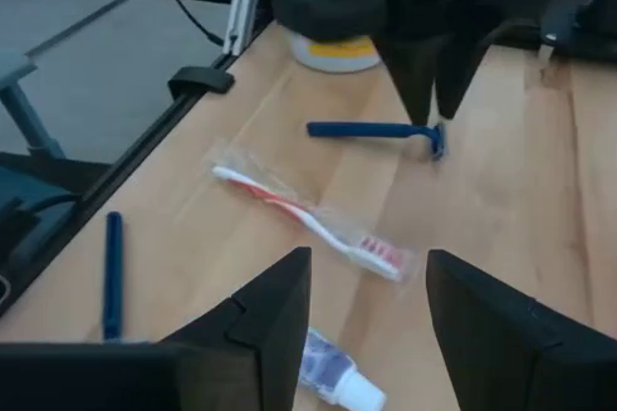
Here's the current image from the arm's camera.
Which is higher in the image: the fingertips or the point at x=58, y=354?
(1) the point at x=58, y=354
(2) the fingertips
(2) the fingertips

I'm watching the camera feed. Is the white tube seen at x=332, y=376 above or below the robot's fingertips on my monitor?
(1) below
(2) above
(1) below

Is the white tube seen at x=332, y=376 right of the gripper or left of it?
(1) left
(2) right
(1) left

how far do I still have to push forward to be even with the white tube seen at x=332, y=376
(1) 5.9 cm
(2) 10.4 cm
(1) 5.9 cm

